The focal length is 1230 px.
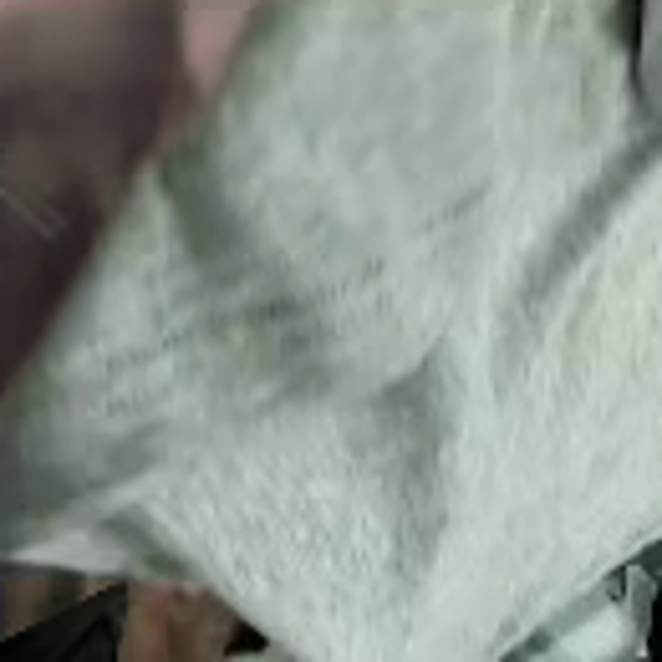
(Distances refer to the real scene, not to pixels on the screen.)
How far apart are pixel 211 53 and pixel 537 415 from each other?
0.157m

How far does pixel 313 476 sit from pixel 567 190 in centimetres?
9.3

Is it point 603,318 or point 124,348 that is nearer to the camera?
point 124,348

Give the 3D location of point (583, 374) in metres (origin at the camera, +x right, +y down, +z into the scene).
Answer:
(0.072, 0.012, 0.349)

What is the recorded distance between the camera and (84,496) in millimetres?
252

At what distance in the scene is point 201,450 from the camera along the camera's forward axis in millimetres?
266

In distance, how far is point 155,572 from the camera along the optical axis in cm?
28.9

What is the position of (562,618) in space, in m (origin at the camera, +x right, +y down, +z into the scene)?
(0.086, 0.106, 0.444)

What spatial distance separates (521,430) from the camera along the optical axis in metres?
0.342

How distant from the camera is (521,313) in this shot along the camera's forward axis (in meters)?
0.311

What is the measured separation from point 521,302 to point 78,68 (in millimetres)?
136

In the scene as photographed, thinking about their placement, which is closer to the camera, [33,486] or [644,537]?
[33,486]

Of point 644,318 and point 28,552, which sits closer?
point 28,552

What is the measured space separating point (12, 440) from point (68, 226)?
4.3 cm

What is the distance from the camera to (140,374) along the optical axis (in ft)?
0.802

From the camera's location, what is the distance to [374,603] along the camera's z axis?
1.100 feet

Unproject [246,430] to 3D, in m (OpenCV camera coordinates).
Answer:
(-0.019, 0.022, 0.272)

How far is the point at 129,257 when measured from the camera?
230mm

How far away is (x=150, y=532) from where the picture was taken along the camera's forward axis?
0.272 metres

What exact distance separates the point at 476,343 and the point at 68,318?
0.113 m

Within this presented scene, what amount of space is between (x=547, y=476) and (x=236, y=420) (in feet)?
0.442
